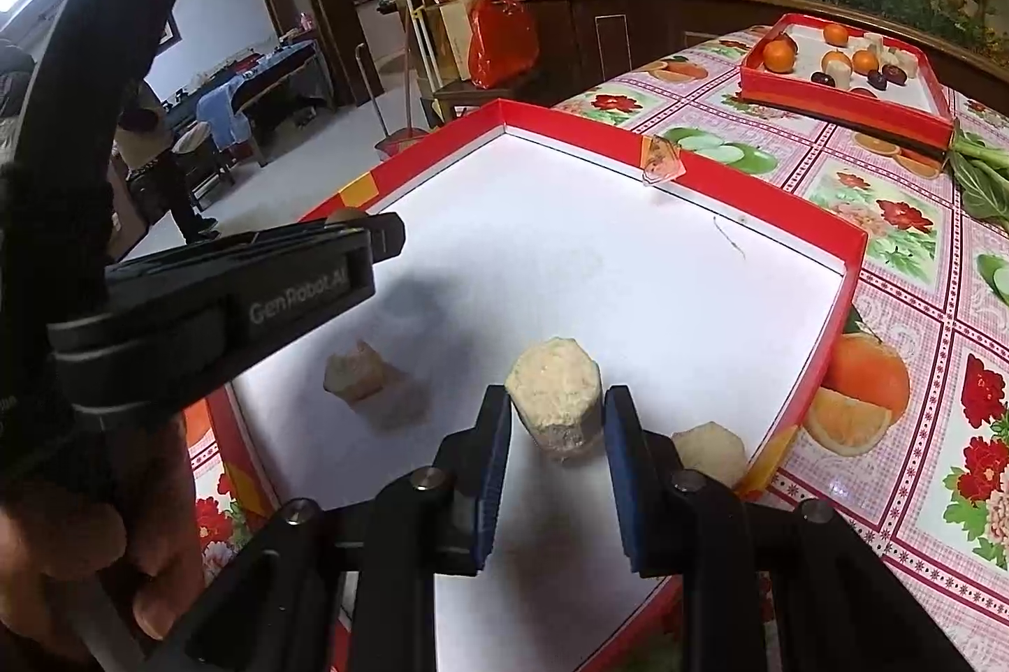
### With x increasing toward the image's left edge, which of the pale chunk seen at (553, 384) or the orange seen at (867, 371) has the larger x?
The pale chunk

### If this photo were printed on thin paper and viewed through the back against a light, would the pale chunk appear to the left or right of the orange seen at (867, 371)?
Right

